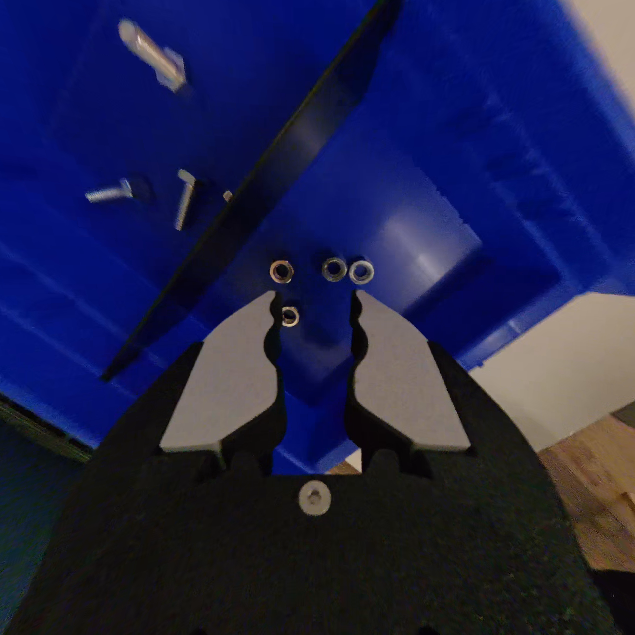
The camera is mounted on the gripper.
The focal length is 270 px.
[request] I'm trying to figure out how much farther back the spot at pixel 405,163 is than the blue bin at 481,144. Any idea, in inches? Round it. Tell me briefly.
[reply] About 2 inches further away.
[request] Camera distance of the dark divider at 261,178, in inches? Round it. Answer in a sentence.
[reply] The camera is 5 inches from the dark divider at 261,178.
[request] Please compute the straight-line distance between the dark divider at 261,178 and the small metal nut at 290,315. Answer in inches. Round it. Tell me briefly.
[reply] About 4 inches.
[request] Please report the distance between the lens and the small metal nut at 290,315. Answer in inches. Round it. Tell me briefly.
[reply] About 8 inches from the camera.
[request] how far is the spot at pixel 503,374 from the blue bin at 481,144 in real life
Answer in inches. Round it. Tell me briefly.
[reply] About 7 inches.
[request] how far is it the spot at pixel 71,248 to the spot at pixel 178,559
Answer in inches. Round it. Answer in a sentence.
[reply] I'd say 8 inches.
[request] Say the depth of the spot at pixel 503,374. Answer in inches. Round it. Tell me briefly.
[reply] Looks like 8 inches.
[request] quick q: the spot at pixel 71,248 farther from cam than the spot at pixel 251,587?
[reply] Yes
